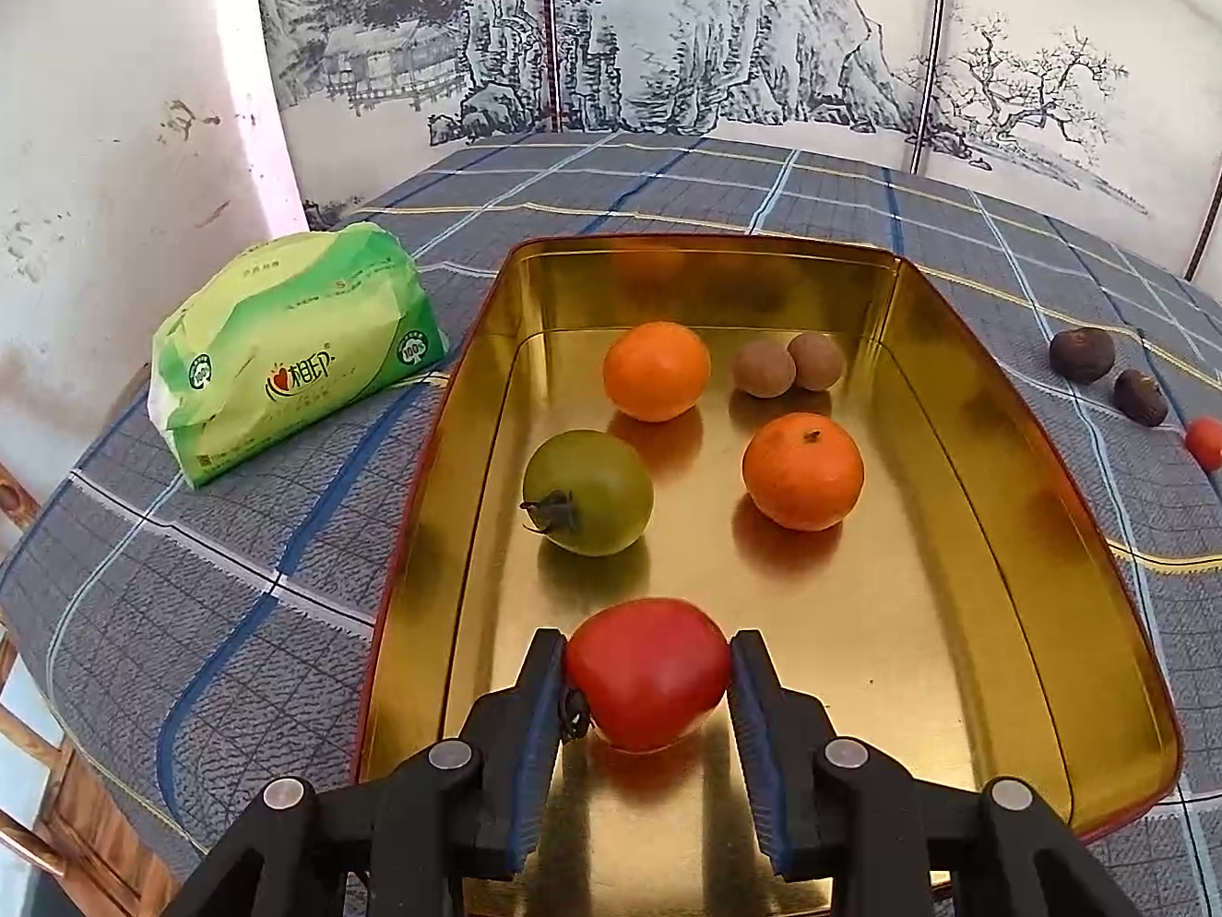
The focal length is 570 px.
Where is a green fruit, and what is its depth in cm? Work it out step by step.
Location: (588, 488)
Edges: (528, 462), (648, 522)
Size in the image = sqrt((648 - 528)^2 + (522 - 462)^2) = 134 px
Actual size ≈ 3.8 cm
Depth = focal length * actual size / size in the image = 570 * 3.8 / 134 = 16.2 cm
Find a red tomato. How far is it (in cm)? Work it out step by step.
Location: (650, 663)
Edges: (589, 708), (714, 624)
Size in the image = sqrt((714 - 589)^2 + (708 - 624)^2) = 151 px
Actual size ≈ 3.0 cm
Depth = focal length * actual size / size in the image = 570 * 3.0 / 151 = 11.3 cm
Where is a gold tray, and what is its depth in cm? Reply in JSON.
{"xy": [963, 625], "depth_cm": 15.7}
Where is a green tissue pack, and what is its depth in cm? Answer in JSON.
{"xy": [312, 322], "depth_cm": 19.1}
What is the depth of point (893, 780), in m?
0.067
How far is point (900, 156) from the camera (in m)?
0.607
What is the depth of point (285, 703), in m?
0.133
